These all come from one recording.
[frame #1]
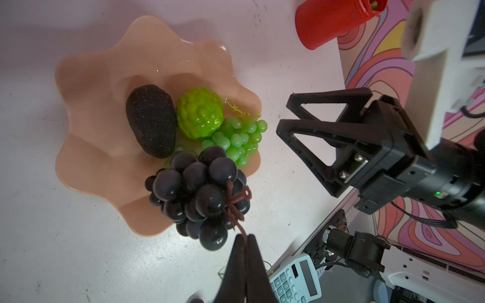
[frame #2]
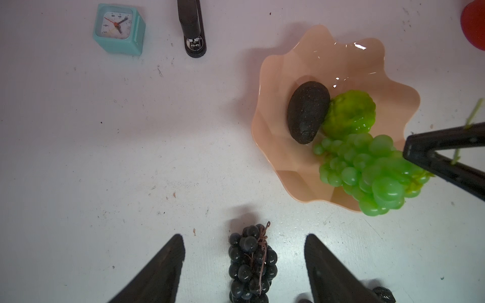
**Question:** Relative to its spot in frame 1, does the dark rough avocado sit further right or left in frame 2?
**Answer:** Right

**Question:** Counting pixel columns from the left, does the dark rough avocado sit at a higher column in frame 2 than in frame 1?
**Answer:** Yes

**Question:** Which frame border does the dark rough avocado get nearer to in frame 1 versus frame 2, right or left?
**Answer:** Left

